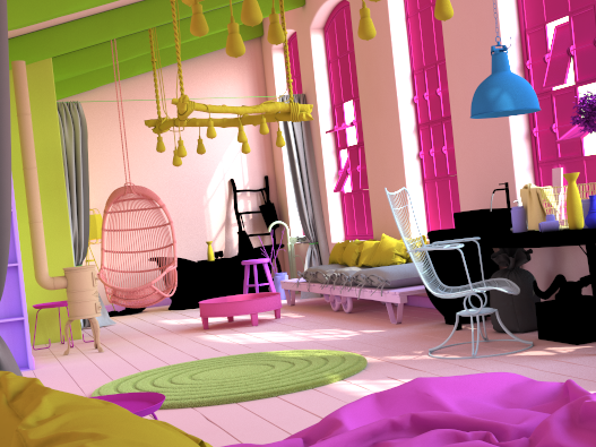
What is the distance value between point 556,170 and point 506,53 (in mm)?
1385

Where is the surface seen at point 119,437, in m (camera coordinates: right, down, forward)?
(-0.30, 0.36, 1.71)

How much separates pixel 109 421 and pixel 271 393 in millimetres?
4423

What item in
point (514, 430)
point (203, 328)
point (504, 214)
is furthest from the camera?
point (203, 328)

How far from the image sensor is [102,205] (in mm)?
14575

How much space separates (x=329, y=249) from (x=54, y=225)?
12.2ft

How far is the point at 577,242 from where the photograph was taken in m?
6.50

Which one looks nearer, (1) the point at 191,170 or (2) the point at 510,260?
(2) the point at 510,260

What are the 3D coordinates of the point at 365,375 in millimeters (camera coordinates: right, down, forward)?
(451, 1004, 6628)

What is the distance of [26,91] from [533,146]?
476 cm

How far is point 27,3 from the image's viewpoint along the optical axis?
8.24 m

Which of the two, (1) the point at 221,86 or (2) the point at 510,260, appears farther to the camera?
(1) the point at 221,86

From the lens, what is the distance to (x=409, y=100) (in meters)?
10.8

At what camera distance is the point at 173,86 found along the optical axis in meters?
14.9

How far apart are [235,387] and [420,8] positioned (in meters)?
5.47

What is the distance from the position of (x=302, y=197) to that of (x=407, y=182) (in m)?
2.90

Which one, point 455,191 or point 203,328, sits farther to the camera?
point 203,328

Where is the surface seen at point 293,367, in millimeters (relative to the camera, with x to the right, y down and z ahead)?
(-28, 1002, 7031)

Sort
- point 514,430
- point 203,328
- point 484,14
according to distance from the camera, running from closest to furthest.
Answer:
point 514,430 → point 484,14 → point 203,328

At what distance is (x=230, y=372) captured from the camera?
7.08m

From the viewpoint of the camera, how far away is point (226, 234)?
595 inches

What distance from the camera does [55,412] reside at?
1.95 meters

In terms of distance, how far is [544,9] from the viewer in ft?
26.9
